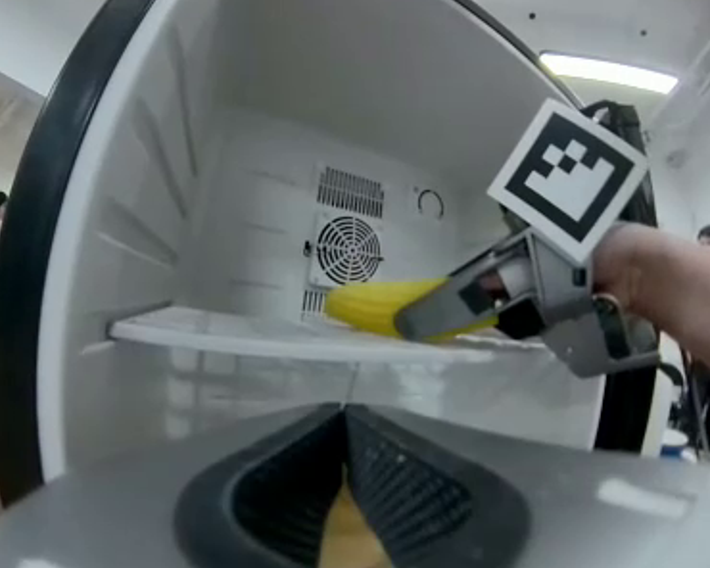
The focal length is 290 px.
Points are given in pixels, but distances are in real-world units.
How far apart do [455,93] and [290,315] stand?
0.935 feet

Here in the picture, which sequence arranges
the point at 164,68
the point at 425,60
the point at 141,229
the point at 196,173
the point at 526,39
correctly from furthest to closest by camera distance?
the point at 526,39
the point at 196,173
the point at 425,60
the point at 141,229
the point at 164,68

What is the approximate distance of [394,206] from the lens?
37.9 cm

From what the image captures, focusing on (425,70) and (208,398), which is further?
(208,398)

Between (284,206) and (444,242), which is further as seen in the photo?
(444,242)

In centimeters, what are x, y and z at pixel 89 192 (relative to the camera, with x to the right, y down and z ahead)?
(-8.2, -2.7, 6.7)

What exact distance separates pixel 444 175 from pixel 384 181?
100mm

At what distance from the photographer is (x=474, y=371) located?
0.371 metres

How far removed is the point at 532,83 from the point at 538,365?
0.949 feet

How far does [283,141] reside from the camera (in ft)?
1.010

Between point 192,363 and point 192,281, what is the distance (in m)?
0.084

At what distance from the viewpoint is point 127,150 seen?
8.3 centimetres

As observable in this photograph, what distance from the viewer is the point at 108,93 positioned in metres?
0.066

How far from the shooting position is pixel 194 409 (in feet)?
0.857

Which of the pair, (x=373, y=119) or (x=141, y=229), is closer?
(x=141, y=229)

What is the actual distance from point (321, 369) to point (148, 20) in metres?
0.331

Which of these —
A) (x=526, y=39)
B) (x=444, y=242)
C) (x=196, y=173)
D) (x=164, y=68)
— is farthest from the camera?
(x=526, y=39)

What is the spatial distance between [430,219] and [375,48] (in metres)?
0.251

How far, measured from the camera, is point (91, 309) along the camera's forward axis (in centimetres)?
7.9

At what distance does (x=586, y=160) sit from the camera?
115 mm

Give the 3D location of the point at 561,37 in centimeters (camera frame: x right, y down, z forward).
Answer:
(185.3, -209.6, 172.3)

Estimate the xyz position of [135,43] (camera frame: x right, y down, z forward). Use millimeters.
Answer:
(-80, -88, 68)

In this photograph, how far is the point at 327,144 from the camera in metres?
0.333
